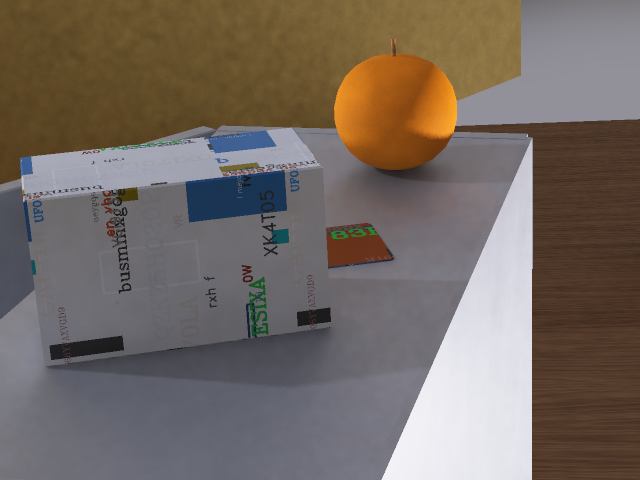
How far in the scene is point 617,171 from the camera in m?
4.819

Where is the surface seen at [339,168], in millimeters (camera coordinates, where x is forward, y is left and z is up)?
(829, -11, 42)

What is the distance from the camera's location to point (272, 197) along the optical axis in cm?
59.0

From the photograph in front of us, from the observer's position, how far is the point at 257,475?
19.76 inches

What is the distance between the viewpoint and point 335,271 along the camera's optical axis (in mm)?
679

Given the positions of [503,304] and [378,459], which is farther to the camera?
[503,304]

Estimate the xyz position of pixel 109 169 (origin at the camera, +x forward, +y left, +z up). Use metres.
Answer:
(0.601, 0.089, 0.030)

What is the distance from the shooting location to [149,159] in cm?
61.2

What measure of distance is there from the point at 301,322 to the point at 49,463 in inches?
5.48

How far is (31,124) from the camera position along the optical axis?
4128 mm

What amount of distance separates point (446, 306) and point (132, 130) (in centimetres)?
387.5

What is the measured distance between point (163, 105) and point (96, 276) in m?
3.977

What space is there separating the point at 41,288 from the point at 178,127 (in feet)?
13.248

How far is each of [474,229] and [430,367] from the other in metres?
0.161

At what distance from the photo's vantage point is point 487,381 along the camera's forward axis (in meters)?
0.731

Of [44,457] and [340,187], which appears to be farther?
[340,187]

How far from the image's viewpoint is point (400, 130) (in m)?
0.784

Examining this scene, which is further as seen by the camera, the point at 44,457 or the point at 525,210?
the point at 525,210

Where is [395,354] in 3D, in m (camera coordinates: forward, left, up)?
(0.589, -0.031, -0.048)

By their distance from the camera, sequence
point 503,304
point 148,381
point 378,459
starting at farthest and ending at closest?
point 503,304 → point 148,381 → point 378,459

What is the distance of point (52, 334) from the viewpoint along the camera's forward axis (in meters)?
0.590

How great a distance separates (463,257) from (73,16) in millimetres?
3633

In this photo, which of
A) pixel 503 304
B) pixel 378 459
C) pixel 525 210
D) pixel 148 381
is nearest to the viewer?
pixel 378 459
